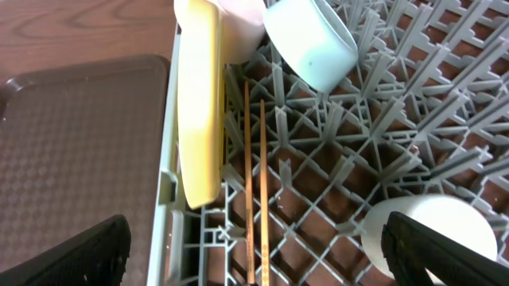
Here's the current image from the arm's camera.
(1) In which direction and by how much should the end effector translate sideways to align with the brown tray @ (82, 111)?
Solution: 26.3 cm left
(2) Is the gripper going to be short of the brown tray @ (82, 111) even after moving 10 cm in the direction it points?
Solution: Yep
